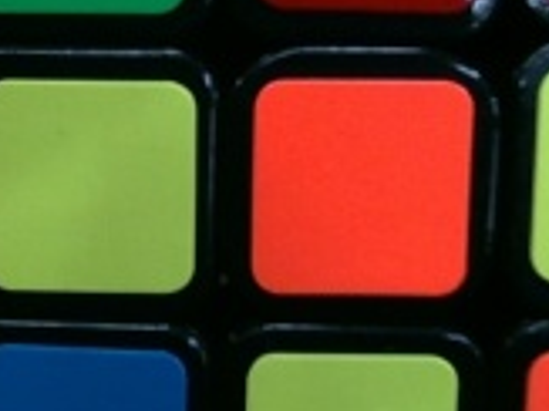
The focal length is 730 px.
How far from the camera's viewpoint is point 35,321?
0.07m

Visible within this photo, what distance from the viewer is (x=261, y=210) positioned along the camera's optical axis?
2.68 inches

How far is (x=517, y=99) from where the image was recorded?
0.07m

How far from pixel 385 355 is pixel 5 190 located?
0.04 metres

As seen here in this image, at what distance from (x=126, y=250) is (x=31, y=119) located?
0.01m

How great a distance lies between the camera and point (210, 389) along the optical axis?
71 mm

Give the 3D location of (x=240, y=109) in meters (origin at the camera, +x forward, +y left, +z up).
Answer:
(0.066, 0.003, 0.009)

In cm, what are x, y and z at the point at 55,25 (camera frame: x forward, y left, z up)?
(6.4, 2.0, 1.6)

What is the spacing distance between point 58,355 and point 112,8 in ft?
0.11

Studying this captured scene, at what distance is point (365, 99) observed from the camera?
0.07 m

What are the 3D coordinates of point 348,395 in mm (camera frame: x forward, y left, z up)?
(70, -7, -17)

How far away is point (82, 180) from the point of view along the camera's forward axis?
0.07m

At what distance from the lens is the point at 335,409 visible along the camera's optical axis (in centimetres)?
7.1

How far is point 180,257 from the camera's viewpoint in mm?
69

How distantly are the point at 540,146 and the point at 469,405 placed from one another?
0.02 metres

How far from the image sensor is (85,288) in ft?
0.23

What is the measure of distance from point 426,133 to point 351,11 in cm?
1.3

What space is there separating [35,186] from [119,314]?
1.4cm
